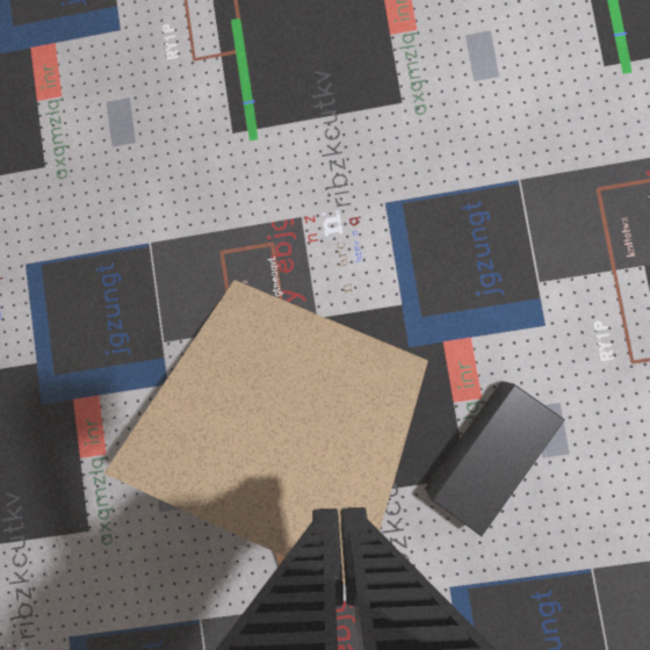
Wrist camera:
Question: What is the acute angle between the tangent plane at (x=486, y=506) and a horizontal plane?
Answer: Approx. 0°

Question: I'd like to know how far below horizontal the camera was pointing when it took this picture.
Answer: Approx. 86°

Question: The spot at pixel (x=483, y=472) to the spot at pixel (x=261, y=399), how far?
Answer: Approx. 0.134 m

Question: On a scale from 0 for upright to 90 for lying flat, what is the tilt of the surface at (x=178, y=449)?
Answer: Approx. 58°

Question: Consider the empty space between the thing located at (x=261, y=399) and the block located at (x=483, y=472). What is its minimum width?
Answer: Approx. 0.028 m

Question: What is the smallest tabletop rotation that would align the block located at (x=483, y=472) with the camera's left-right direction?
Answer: Approx. 54°

